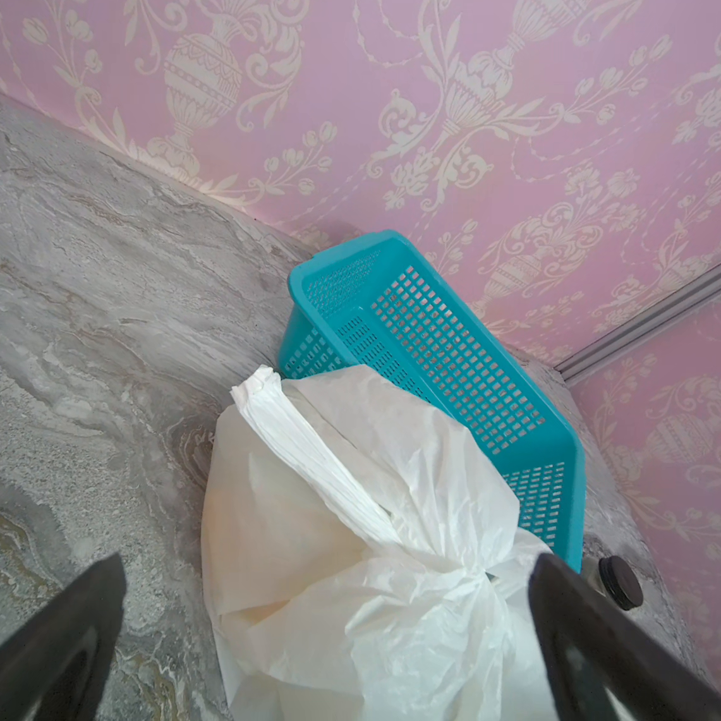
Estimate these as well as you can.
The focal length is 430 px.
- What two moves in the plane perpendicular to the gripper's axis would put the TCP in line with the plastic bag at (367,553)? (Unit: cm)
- Right by 2.3cm, down by 10.5cm
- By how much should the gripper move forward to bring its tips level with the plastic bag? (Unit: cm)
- 8.7cm
